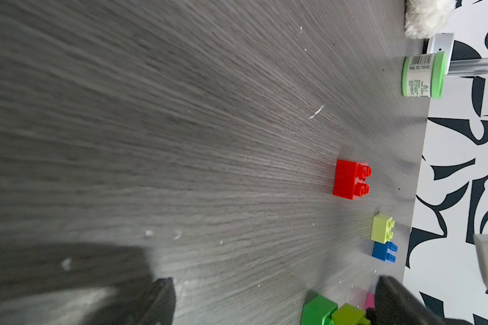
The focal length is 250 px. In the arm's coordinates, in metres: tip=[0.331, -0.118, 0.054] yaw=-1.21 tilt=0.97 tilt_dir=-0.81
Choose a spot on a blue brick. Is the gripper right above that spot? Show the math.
Blue brick: pixel (382, 250)
Going straight down, the gripper lands at: (205, 258)
Gap right in the image ≈ 0.311 m
Gap up in the image ≈ -0.128 m (measured in the arm's xy plane; from this camera angle, the point appears above the landing spot)
Image right, in the arm's axes = (cos(yaw), sin(yaw)) = (cos(-1.21), sin(-1.21)) = (0.353, -0.936)
Image up, in the arm's axes = (-sin(yaw), cos(yaw)) = (0.936, 0.353)
Move = gap right × image right + gap up × image up = 0.311 × (0.353, -0.936) + (-0.128) × (0.936, 0.353) = (-0.010, -0.336) m
Goal = tip + move = (0.331, -0.118) + (-0.010, -0.336) = (0.321, -0.454) m
Length of the move = √((-0.010)² + (-0.336)²) = 0.336 m
Lined up (within 0.02 m)? 0.336 ≥ 0.02, so no
